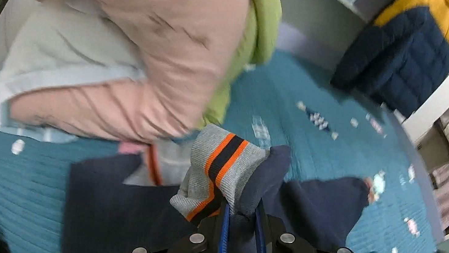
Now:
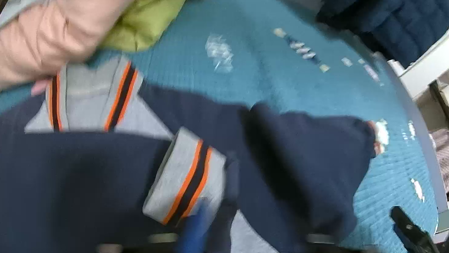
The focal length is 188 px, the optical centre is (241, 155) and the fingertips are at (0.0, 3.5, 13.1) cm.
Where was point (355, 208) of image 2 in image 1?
[348, 243]
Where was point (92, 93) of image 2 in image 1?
[181, 163]
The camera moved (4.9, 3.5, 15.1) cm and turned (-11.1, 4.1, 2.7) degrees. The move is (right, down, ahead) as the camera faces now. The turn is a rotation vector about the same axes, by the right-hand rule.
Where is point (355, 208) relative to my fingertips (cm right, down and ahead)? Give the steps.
Match in image 1: (348, 243)
Lens distortion: too large to triangulate
Estimated depth ≈ 27.3 cm
Right of the camera ≈ 19.8 cm
Down from the camera ≈ 9.2 cm
Offset = (right, down, depth) - fingertips = (19.8, 9.2, 27.3) - (0.0, 3.5, 13.1) = (19.8, 5.7, 14.2) cm
Between the fingers? no
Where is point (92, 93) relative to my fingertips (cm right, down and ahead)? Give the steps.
Match in image 1: (181, 163)
Lens distortion: too large to triangulate
Estimated depth ≈ 16.2 cm
Right of the camera ≈ -17.7 cm
Down from the camera ≈ -7.4 cm
Offset = (right, down, depth) - fingertips = (-17.7, -7.4, 16.2) - (0.0, 3.5, 13.1) = (-17.7, -10.9, 3.1) cm
Between the fingers? no
